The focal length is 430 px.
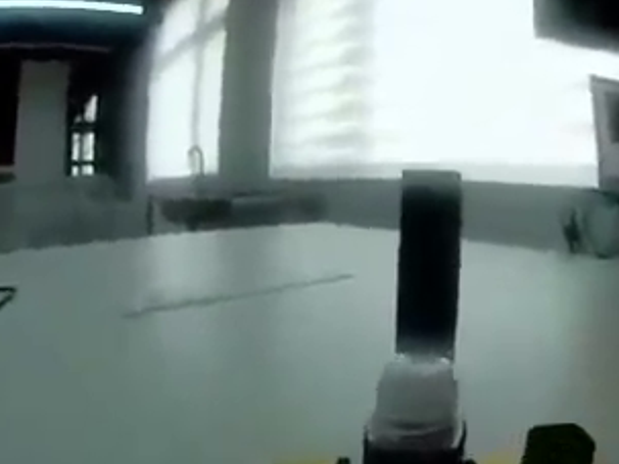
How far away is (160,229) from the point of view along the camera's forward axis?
2652 millimetres

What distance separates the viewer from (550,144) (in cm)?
116.1

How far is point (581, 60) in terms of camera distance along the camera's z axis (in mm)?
1047

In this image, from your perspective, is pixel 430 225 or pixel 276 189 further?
pixel 276 189

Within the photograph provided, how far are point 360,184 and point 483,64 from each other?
733mm

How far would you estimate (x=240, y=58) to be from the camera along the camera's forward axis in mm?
2625

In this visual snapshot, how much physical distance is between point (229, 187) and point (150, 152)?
1.703 m

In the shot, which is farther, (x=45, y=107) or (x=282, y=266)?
(x=45, y=107)

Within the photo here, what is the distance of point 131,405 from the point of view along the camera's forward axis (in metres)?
0.243

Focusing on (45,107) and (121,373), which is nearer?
(121,373)

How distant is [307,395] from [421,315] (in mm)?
95

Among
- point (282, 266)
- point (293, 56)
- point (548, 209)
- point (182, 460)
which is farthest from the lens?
point (293, 56)

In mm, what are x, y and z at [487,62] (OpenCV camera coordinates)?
(580, -597, 1317)

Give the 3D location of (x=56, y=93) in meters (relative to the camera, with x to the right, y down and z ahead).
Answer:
(-3.189, -1.758, 4.517)

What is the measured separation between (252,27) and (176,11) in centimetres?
160.2

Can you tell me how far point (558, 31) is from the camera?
0.714 m

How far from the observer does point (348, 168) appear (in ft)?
6.209

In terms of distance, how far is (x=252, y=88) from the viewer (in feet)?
8.210

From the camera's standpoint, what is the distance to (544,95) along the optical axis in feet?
3.805

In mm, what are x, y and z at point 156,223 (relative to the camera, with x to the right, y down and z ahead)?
(-1010, -70, 2727)

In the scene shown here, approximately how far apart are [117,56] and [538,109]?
530.7 cm

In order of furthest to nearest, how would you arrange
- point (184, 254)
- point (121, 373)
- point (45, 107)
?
point (45, 107), point (184, 254), point (121, 373)

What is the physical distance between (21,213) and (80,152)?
453.9 centimetres
